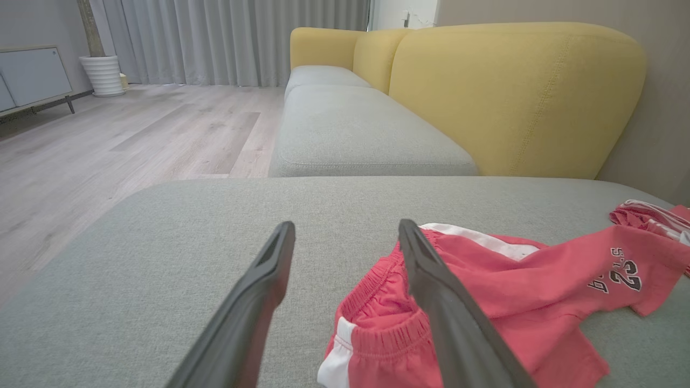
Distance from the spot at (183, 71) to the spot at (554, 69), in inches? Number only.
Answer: 155.2
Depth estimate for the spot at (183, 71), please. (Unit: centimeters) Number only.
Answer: 326.0
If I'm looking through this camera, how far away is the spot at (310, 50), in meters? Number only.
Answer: 2.569
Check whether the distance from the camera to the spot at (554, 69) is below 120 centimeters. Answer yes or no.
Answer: Yes.
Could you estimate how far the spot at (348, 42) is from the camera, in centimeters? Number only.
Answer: 251.8
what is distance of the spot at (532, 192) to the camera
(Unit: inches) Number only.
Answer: 18.4
